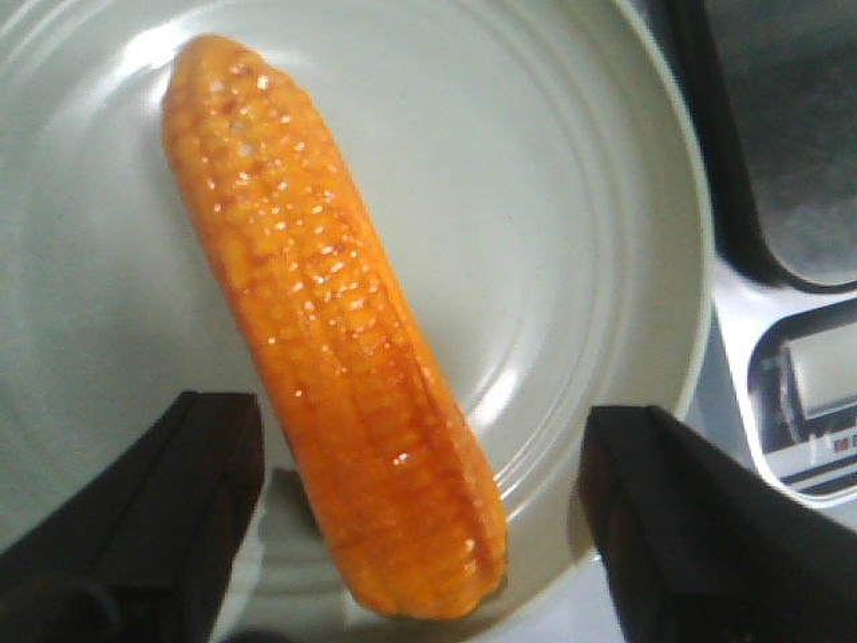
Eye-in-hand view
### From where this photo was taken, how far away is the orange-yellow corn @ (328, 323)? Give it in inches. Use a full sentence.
The z-distance from the camera to the orange-yellow corn @ (328, 323) is 5.2 in.

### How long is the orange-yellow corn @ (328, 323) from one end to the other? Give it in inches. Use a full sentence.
The span of the orange-yellow corn @ (328, 323) along its longest direction is 5.3 in.

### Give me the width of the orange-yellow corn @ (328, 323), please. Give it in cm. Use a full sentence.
Measured across, the orange-yellow corn @ (328, 323) comes to 3.3 cm.

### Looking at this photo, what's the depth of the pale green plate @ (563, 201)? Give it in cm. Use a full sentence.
Seen from the camera, the pale green plate @ (563, 201) lies at a depth of 18.2 cm.

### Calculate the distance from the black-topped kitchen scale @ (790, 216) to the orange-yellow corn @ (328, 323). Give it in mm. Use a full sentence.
From the black-topped kitchen scale @ (790, 216) to the orange-yellow corn @ (328, 323) it is 115 mm.

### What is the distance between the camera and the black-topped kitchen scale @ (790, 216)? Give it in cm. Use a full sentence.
The black-topped kitchen scale @ (790, 216) has a depth from the camera of 16.2 cm.

